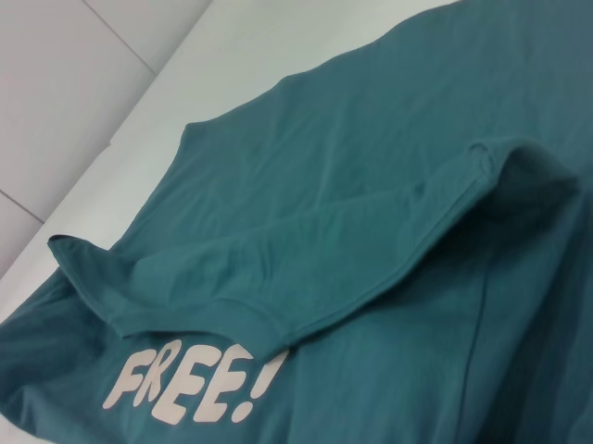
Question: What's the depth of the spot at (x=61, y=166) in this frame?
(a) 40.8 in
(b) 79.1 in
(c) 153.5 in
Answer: (a) 40.8 in

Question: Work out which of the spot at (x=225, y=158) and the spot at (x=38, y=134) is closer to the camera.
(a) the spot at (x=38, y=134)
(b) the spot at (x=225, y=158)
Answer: (b) the spot at (x=225, y=158)

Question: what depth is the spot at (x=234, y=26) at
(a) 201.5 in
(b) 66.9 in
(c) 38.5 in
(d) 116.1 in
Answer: (c) 38.5 in

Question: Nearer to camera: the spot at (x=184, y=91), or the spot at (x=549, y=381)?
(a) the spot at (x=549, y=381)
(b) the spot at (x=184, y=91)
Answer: (a) the spot at (x=549, y=381)

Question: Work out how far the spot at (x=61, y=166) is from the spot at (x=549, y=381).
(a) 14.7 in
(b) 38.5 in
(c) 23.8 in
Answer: (b) 38.5 in

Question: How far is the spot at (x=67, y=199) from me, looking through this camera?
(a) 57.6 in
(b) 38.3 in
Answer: (b) 38.3 in

